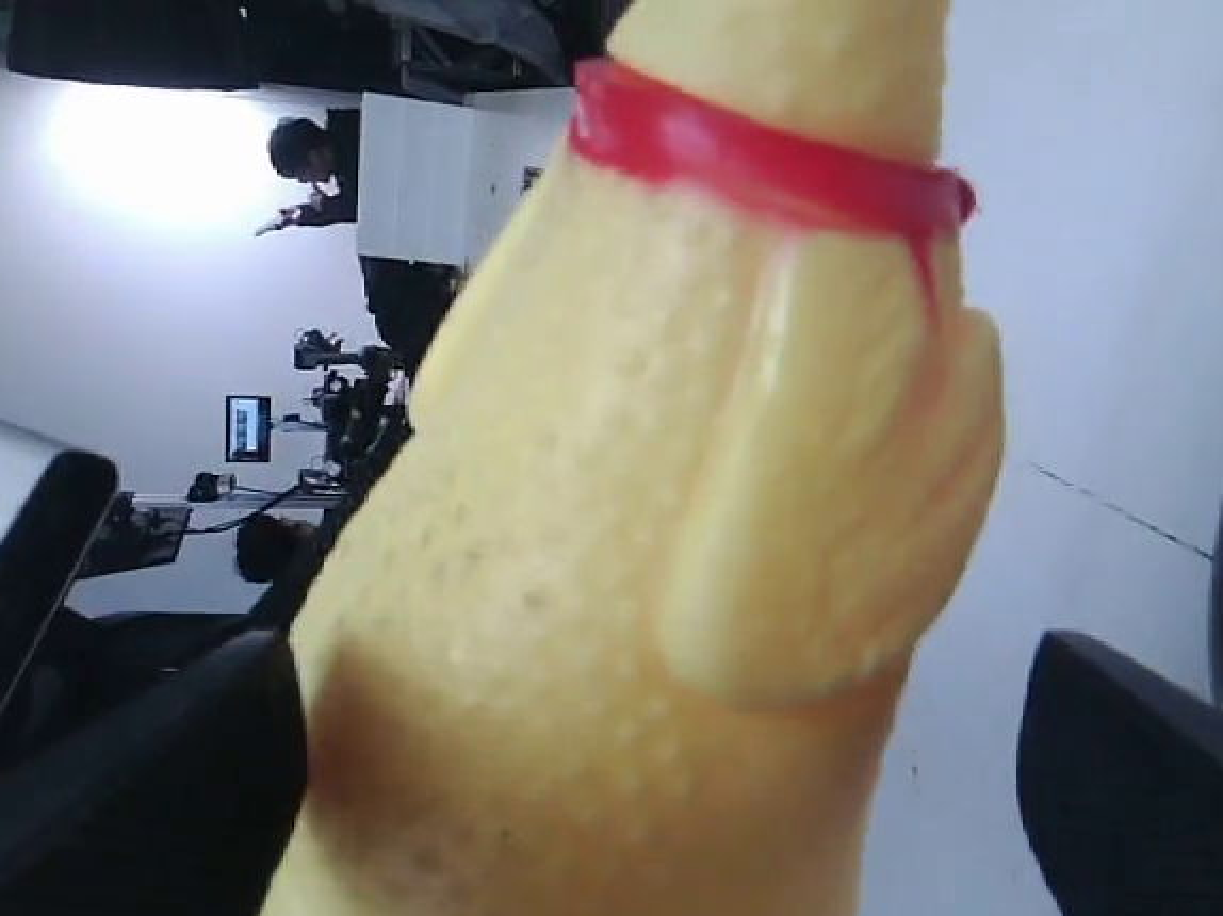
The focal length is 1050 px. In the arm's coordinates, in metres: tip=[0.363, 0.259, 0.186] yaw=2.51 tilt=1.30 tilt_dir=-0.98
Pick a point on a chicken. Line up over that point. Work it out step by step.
Chicken: pixel (670, 599)
Where the gripper would land: (660, 765)
Error right in the image ≈ 0.024 m
Error up in the image ≈ 0.023 m
Image right, in the arm's axes = (cos(yaw), sin(yaw)) = (cos(2.51), sin(2.51)) = (-0.807, 0.590)
Image up, in the arm's axes = (-sin(yaw), cos(yaw)) = (-0.590, -0.807)
Move = error right × image right + error up × image up = 0.024 × (-0.807, 0.590) + 0.023 × (-0.590, -0.807) = (-0.033, -0.004) m
Goal = tip + move = (0.363, 0.259) + (-0.033, -0.004) = (0.330, 0.255) m
Distance to move = √((-0.033)² + (-0.004)²) = 0.033 m
Already lined up (within 0.02 m)? 0.033 ≥ 0.02, so no
